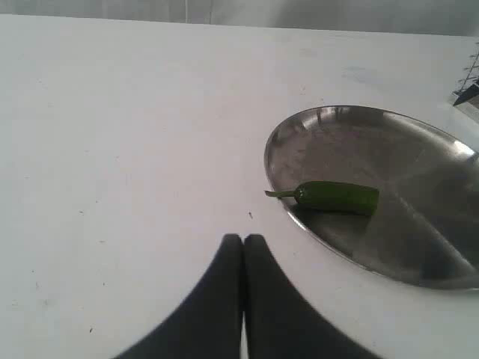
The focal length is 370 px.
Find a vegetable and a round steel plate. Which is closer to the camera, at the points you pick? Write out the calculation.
Vegetable: pixel (336, 196), depth ≈ 32.4 cm
Round steel plate: pixel (419, 165), depth ≈ 40.8 cm
Depths: 32.4 < 40.8
Answer: vegetable
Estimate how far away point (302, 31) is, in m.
0.74
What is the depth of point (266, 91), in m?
0.51
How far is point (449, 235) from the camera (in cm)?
32.7
